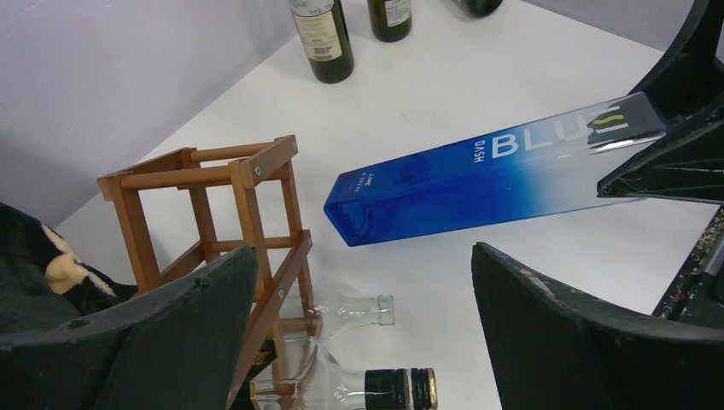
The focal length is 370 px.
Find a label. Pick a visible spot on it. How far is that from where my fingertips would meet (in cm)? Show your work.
Where the fingertips would meet: at (363, 252), depth ~ 14.9 cm
Label: at (315, 27), depth ~ 53.5 cm
Ahead = object depth - fingertip depth = 53.5 - 14.9 = 38.6 cm
Right of the fingertips ~ -7.5 cm
Down from the fingertips ~ -27.8 cm
Total distance = sqrt(ahead**2 + right**2 + down**2) = sqrt(38.6**2 + (-7.5)**2 + (-27.8)**2) = 48.2 cm
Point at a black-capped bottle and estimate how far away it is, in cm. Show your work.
Pixel: (338, 70)
Opposite edges: (302, 44), (347, 33)
Size in pixels = sqrt((347 - 302)**2 + (44 - 33)**2) = 46 px
Actual size ~ 7.1 cm
Distance = focal length * actual size / size in pixels = 370 * 7.1 / 46 = 57.1 cm
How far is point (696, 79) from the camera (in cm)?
26.0
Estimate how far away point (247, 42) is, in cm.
66.6
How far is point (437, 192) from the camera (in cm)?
30.7
